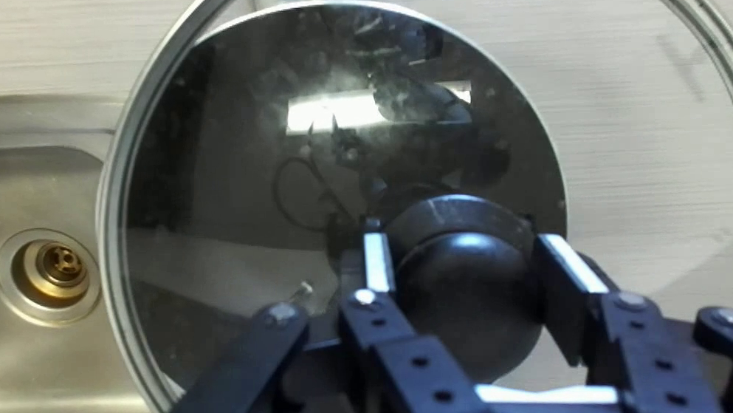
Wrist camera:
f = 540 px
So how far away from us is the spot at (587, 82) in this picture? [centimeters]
around 35.8 cm
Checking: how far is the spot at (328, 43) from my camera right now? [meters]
around 0.191 m
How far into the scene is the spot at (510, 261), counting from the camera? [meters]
around 0.150 m
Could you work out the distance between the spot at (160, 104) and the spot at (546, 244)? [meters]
around 0.136 m
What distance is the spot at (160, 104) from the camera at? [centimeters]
around 18.9 cm
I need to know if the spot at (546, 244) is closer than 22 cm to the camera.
yes
